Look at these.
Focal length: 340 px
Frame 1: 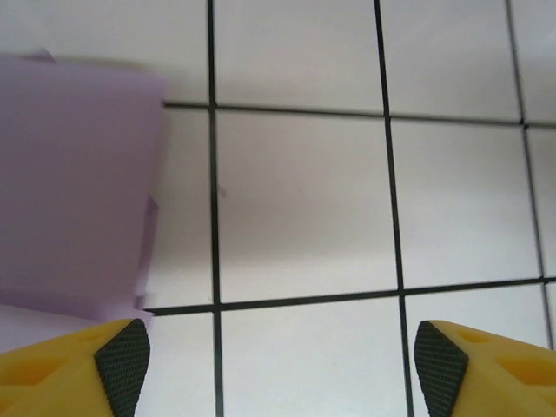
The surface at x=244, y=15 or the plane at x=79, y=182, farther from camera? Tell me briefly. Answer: The surface at x=244, y=15 is further away.
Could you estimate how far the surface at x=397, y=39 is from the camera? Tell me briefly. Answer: It's 20.7 centimeters away.
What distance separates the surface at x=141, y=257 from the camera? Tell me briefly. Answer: The depth is 15.9 centimeters.
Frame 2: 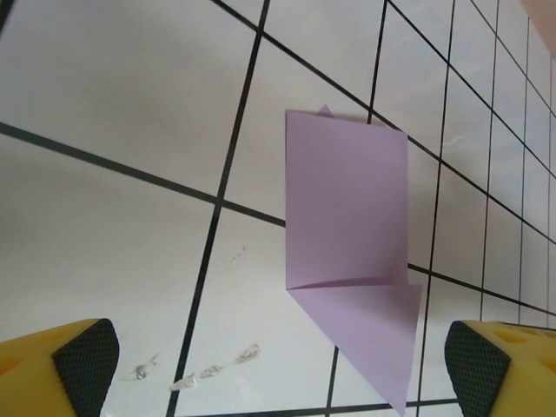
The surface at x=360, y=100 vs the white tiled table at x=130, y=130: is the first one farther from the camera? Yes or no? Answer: Yes.
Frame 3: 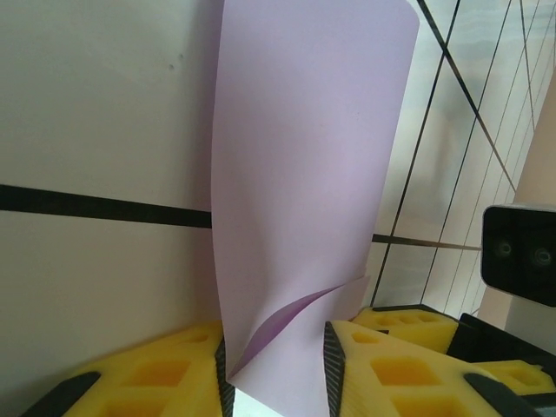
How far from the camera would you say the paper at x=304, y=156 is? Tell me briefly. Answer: I'd say 10.1 centimeters.
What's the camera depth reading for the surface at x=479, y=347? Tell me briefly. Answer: Approximately 16.2 centimeters.
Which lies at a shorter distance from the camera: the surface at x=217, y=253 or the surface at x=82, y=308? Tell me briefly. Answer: The nearer one is the surface at x=82, y=308.
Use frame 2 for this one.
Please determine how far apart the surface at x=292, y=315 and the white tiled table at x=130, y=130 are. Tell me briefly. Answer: 12.5 centimeters
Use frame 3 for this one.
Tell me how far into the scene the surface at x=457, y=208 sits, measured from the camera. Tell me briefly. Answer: About 27.5 centimeters from the camera.
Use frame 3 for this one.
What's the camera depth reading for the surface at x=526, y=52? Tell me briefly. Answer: About 33.8 centimeters.
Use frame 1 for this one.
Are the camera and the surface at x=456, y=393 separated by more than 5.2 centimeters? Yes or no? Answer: Yes.
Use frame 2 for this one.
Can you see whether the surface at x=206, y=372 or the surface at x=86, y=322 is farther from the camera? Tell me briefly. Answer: I'd go with the surface at x=206, y=372.
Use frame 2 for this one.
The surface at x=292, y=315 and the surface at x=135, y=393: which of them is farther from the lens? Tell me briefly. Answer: The surface at x=292, y=315, by depth.
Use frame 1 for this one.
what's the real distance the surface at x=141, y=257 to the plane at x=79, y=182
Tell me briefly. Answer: Best guess: 4.4 centimeters.
